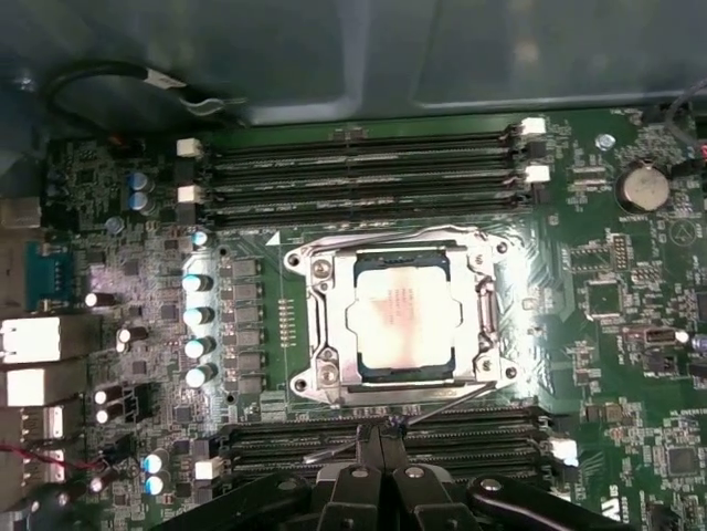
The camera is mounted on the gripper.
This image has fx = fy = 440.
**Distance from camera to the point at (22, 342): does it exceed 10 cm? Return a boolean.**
true

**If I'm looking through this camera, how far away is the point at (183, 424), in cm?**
19.9 cm

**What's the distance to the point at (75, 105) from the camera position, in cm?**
16.6 cm

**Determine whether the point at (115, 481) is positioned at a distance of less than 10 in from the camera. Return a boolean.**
true

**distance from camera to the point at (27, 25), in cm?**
12.7 cm

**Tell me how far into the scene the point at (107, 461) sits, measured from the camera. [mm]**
180 mm

